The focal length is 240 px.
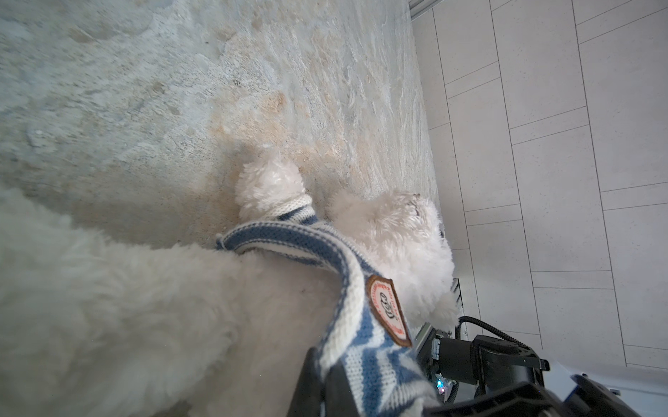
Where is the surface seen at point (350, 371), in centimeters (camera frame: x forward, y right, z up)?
(8.0, 0.5, -5.3)

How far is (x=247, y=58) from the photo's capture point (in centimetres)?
19.9

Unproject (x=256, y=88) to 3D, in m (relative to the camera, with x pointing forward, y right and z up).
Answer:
(0.202, -0.065, 0.093)

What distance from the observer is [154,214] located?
128 millimetres

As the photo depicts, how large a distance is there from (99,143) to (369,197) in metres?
0.276

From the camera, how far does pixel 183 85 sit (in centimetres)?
15.3

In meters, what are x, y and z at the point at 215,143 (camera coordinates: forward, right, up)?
(0.164, -0.082, 0.041)

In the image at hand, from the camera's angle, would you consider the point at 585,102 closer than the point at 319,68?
No

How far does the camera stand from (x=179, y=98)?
149 millimetres

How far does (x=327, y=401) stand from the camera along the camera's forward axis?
0.064 m

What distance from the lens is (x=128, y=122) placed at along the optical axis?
12.5 cm

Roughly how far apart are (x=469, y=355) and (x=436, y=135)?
0.536 m

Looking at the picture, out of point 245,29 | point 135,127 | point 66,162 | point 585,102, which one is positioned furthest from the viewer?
point 585,102

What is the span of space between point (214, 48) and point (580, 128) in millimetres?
729

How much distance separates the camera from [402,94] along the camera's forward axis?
0.528 m

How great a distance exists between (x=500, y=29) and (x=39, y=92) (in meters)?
0.825

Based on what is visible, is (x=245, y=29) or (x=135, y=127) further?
(x=245, y=29)

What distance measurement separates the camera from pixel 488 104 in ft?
2.116

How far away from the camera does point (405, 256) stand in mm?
179

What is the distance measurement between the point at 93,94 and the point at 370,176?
287 millimetres

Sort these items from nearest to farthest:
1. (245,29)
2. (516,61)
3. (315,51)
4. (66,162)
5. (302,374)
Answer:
1. (302,374)
2. (66,162)
3. (245,29)
4. (315,51)
5. (516,61)

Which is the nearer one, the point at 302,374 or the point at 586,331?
the point at 302,374
